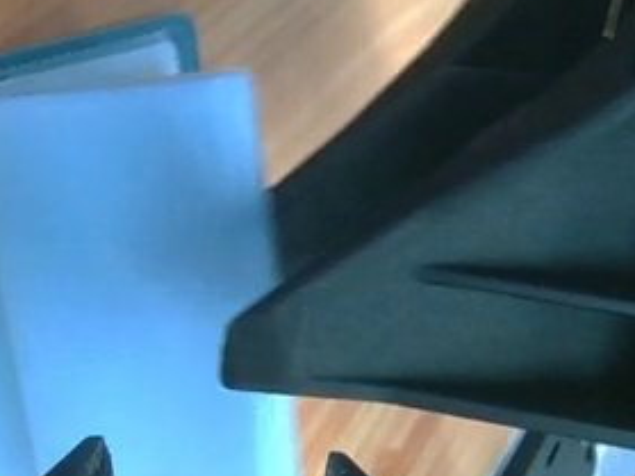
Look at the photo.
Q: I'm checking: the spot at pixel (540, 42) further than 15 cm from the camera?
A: yes
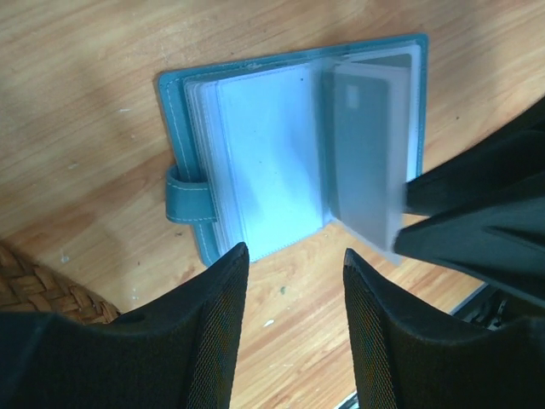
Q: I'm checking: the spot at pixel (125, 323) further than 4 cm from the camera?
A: yes
